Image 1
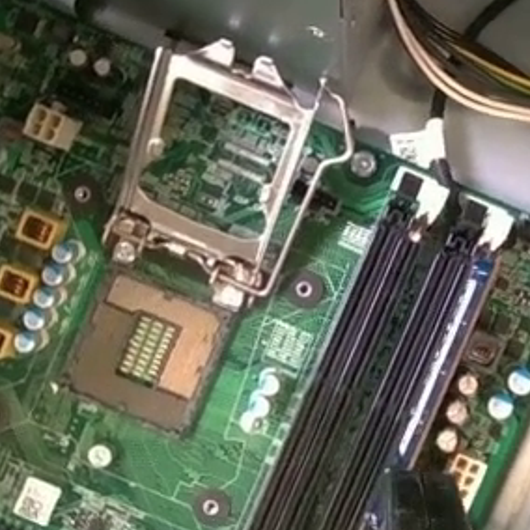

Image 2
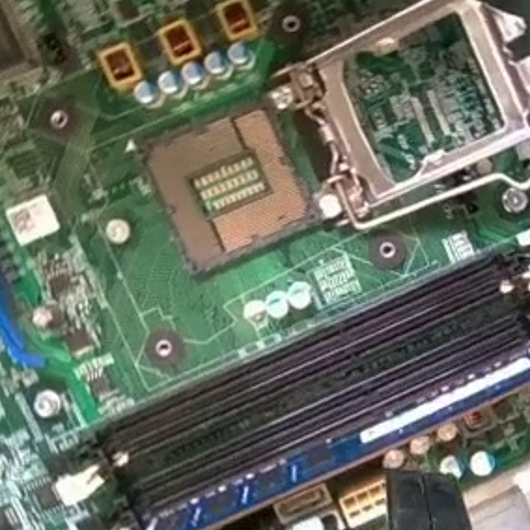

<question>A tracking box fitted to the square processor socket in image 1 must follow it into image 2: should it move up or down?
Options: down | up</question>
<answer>up</answer>
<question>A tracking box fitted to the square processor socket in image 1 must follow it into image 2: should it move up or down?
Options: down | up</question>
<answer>up</answer>
